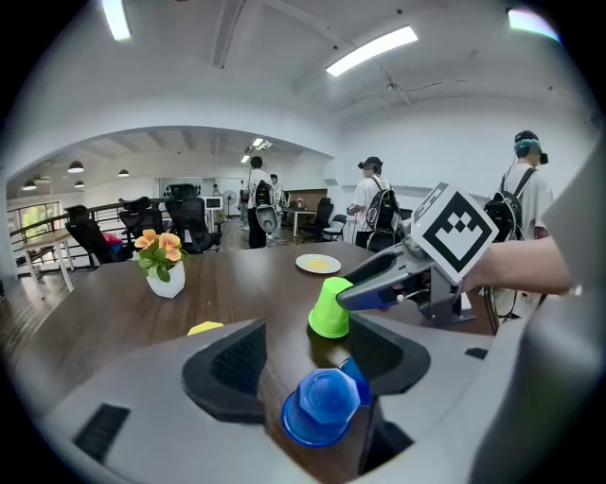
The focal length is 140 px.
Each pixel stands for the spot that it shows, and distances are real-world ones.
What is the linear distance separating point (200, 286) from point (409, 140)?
3051mm

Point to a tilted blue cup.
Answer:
(322, 406)

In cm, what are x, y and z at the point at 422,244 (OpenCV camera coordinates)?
(10.2, -0.1, 10.3)

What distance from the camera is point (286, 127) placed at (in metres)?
2.169

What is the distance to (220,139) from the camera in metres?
3.635

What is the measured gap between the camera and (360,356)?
0.072 meters

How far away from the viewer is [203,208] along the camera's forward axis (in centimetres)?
131.2

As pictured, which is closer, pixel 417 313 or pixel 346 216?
pixel 417 313

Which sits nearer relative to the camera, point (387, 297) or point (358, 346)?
point (358, 346)

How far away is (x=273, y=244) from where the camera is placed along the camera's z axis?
312.5 cm

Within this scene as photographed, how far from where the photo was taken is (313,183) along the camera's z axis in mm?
3791

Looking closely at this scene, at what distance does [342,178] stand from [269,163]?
3479mm

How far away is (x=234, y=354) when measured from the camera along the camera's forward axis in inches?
2.14

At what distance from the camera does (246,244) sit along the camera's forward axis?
2946 mm

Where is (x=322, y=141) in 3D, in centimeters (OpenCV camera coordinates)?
(36.4, -222.1, 261.9)

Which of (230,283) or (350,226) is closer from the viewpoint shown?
(230,283)

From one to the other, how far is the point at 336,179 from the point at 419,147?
1776 mm

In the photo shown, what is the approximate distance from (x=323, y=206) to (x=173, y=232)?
9.674 ft
